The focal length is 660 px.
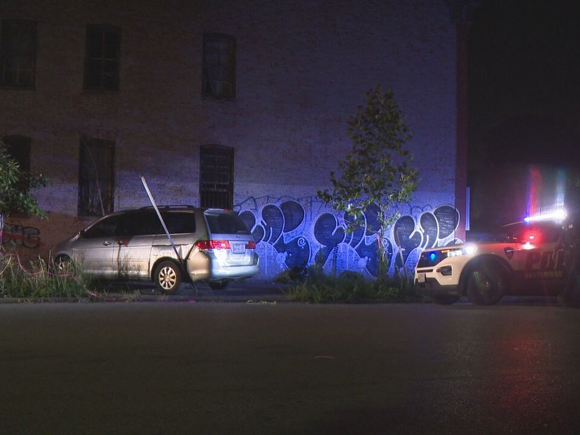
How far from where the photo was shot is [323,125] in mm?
19875

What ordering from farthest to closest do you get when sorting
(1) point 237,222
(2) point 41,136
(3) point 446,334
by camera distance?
1. (2) point 41,136
2. (1) point 237,222
3. (3) point 446,334

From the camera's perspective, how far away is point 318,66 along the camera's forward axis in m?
19.9

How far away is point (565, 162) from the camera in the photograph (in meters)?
48.7

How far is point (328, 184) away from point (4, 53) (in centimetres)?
990

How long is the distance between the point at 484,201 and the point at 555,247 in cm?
4525

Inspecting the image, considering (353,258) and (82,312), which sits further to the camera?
(353,258)

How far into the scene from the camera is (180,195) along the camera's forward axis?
18.9 m

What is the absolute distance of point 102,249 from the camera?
14.9 metres

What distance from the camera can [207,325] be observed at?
962 cm

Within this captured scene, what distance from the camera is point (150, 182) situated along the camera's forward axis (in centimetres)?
1866

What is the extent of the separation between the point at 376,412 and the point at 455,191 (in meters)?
16.6

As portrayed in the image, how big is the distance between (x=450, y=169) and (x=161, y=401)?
55.4ft

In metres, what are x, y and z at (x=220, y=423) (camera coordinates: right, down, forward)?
(-0.51, 1.50, 4.80)

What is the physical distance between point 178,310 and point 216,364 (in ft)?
16.0

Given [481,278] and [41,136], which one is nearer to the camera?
[481,278]

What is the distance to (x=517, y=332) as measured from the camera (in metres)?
9.08

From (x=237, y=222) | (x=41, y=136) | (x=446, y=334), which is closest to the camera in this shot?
(x=446, y=334)

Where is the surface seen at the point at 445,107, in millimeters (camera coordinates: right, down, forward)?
(4909, -3476, 20797)

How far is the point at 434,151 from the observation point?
20.7 meters

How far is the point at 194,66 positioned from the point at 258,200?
4269 millimetres

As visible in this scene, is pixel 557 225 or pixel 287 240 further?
pixel 287 240

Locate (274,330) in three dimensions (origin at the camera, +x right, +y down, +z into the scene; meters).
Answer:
(-0.21, 1.57, 9.20)
